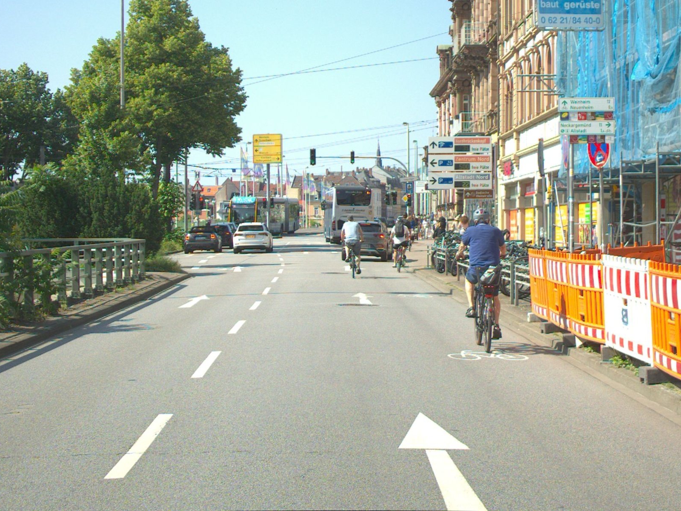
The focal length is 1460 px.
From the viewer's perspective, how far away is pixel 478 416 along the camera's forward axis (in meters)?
12.1

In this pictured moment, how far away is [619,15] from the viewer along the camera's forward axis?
30.2 m

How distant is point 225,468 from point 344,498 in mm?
1281

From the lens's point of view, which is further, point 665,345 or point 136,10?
point 136,10

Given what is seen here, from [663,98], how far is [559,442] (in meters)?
16.7

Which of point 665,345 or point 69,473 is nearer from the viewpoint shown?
point 69,473

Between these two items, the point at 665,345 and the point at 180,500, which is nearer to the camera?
the point at 180,500

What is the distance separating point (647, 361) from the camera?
14.4m

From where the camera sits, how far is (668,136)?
26.6m

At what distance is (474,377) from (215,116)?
192 ft

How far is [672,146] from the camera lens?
84.5ft

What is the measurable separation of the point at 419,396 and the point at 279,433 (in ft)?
9.26

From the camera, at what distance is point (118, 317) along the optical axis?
25884mm

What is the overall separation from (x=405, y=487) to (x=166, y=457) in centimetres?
191

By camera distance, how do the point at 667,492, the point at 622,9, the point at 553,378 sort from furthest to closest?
the point at 622,9
the point at 553,378
the point at 667,492

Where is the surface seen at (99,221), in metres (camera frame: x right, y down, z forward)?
(-7.41, -1.03, 44.86)

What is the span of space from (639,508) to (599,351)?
9112 millimetres

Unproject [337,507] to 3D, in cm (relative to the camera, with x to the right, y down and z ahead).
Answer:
(-2, 139, 808)

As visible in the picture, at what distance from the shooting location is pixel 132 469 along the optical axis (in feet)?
30.7

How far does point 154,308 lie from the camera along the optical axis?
28489 mm

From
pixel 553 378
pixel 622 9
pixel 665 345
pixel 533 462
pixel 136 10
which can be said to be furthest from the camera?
pixel 136 10

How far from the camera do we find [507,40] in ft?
219

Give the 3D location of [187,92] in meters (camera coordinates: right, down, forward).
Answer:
(-7.43, -7.84, 70.55)
